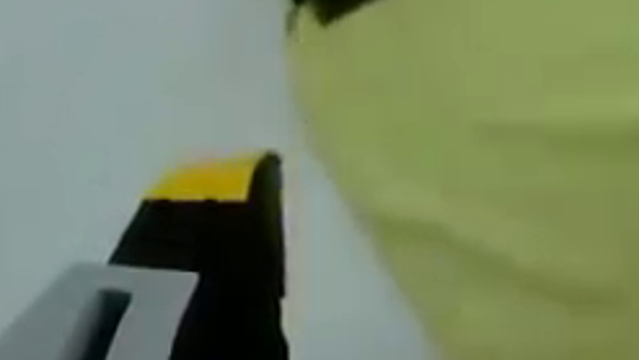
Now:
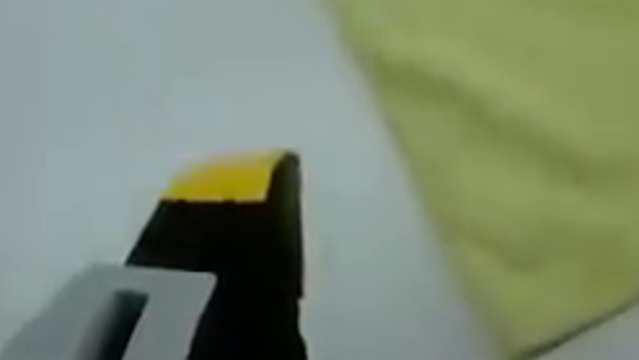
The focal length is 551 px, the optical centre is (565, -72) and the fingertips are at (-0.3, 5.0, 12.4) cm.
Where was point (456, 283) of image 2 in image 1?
out of view
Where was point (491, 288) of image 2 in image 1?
out of view
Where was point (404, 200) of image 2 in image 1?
[408, 332]
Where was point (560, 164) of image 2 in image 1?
[548, 294]
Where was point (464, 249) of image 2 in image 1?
out of view
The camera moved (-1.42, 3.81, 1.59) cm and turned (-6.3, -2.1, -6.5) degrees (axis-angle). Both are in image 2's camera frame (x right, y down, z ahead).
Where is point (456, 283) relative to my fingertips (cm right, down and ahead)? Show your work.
Match in image 1: out of view, so can't triangulate
Estimated depth ≈ 15.1 cm
Right of the camera ≈ -3.6 cm
Down from the camera ≈ 11.7 cm
Offset = (right, down, depth) - fingertips = (-3.6, 11.7, 15.1) - (-0.3, 5.0, 12.4) = (-3.3, 6.7, 2.7) cm
Would closing now pinch that exact spot? no
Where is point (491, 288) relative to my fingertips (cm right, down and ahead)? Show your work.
Match in image 1: out of view, so can't triangulate
Estimated depth ≈ 15.1 cm
Right of the camera ≈ -2.4 cm
Down from the camera ≈ 11.8 cm
Offset = (right, down, depth) - fingertips = (-2.4, 11.8, 15.1) - (-0.3, 5.0, 12.4) = (-2.1, 6.8, 2.7) cm
Would closing now pinch that exact spot? no
